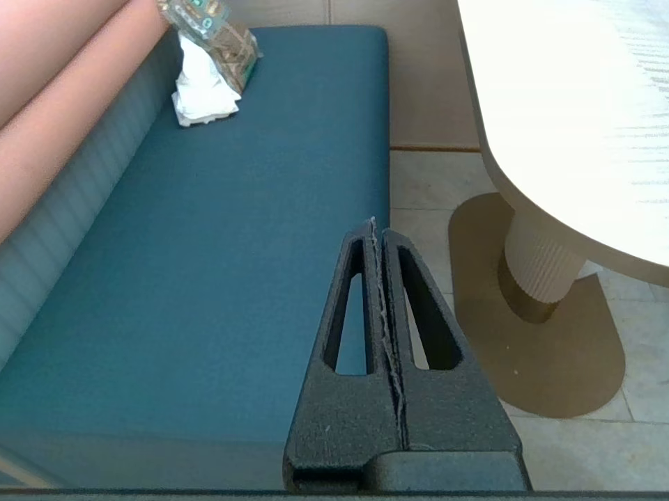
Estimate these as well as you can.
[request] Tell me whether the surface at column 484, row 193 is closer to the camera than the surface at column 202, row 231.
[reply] No
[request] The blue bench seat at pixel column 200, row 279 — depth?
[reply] Approximately 68.8 cm
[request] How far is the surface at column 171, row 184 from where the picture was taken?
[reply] Approximately 84.4 cm
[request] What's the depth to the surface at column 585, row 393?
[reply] Approximately 106.3 cm
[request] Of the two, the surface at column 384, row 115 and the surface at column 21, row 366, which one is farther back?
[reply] The surface at column 384, row 115
